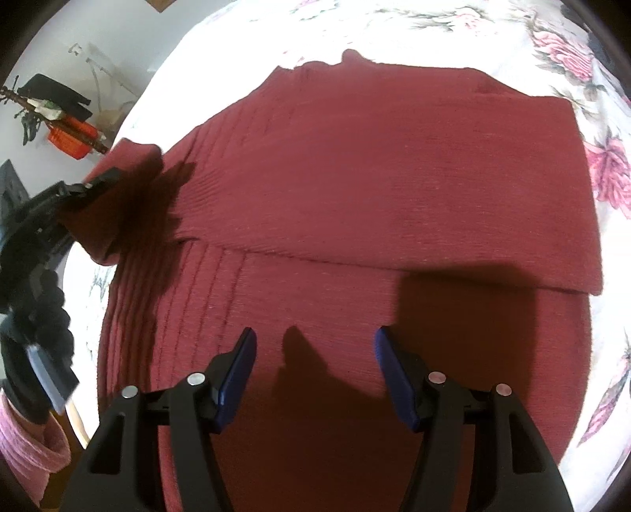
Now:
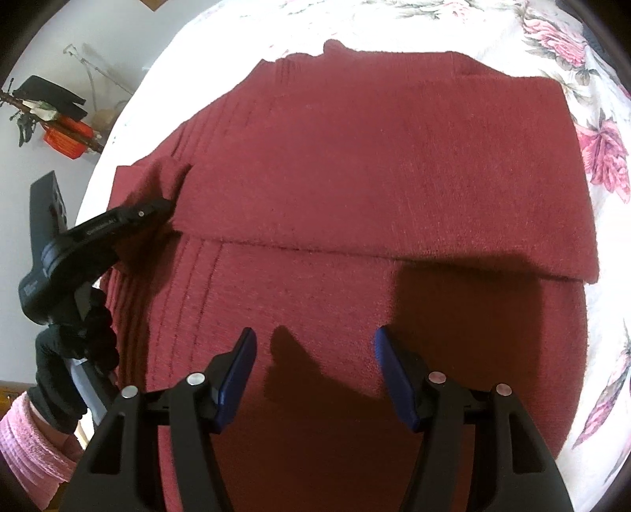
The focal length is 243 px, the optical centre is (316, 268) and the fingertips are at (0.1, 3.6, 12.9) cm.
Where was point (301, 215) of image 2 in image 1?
[319, 225]
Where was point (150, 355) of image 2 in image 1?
[154, 357]
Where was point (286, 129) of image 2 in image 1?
[308, 138]
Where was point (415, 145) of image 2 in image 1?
[433, 161]
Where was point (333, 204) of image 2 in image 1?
[352, 214]
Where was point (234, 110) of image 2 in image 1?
[252, 117]
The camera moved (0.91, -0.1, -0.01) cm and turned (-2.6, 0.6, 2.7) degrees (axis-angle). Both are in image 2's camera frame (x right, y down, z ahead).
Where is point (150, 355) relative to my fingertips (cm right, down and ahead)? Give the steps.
Match in image 1: (154, 357)
Lens distortion: too large to triangulate
Estimated depth ≈ 17.3 cm
Right of the camera ≈ -15.1 cm
Down from the camera ≈ 7.9 cm
Offset = (right, down, depth) - fingertips = (-15.1, 7.9, 17.3) - (0.1, 3.6, 12.9) = (-15.2, 4.3, 4.4) cm
Between the fingers? no
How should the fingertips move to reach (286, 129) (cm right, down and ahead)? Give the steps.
Match in image 1: (308, 138)
Lens distortion: too large to triangulate
Estimated depth ≈ 18.5 cm
Right of the camera ≈ -2.6 cm
Down from the camera ≈ -12.1 cm
Offset = (right, down, depth) - fingertips = (-2.6, -12.1, 18.5) - (0.1, 3.6, 12.9) = (-2.7, -15.7, 5.6) cm
Between the fingers? no
